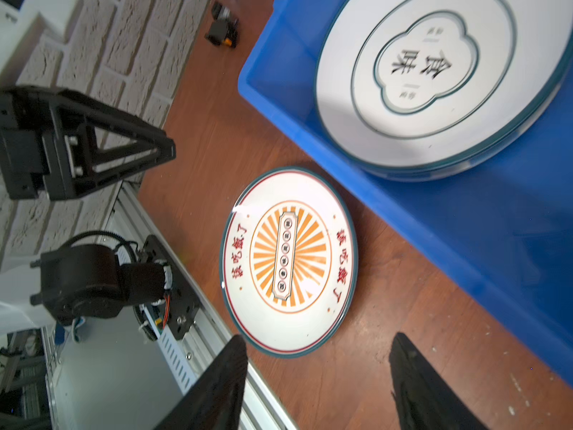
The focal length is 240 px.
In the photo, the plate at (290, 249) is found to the left of the gripper.
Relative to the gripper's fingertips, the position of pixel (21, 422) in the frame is lower.
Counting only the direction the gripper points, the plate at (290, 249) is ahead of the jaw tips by 7in.
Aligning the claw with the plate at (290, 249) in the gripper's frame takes 1in to the left and 3in down.
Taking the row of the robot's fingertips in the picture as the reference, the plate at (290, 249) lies above it.
